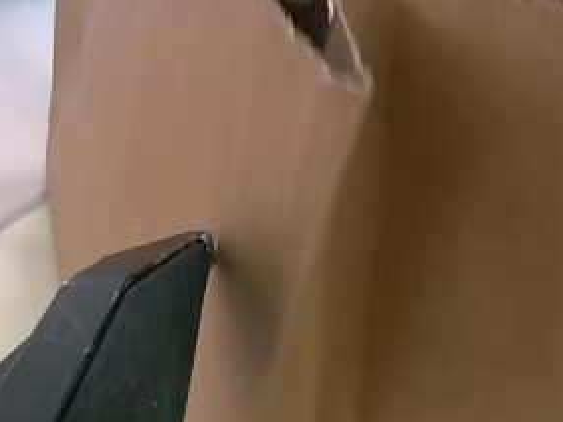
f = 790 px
(1) How far is pixel (472, 4) from where the picture was taken? Round it. Say it as you would aloud.
Solution: Ten centimetres.
(2) Tell which is farther away: pixel (44, 266) or pixel (254, 133).
Solution: Pixel (44, 266).
(3) If you measured from the camera, would pixel (232, 203) or pixel (119, 337) be closer?
Solution: Pixel (119, 337).
(4) does pixel (161, 411) sit further than 10 centimetres away from the lens
Solution: No.
(5) Range to pixel (185, 290)? Round it. Say it as you would aloud.
Solution: Nine centimetres.
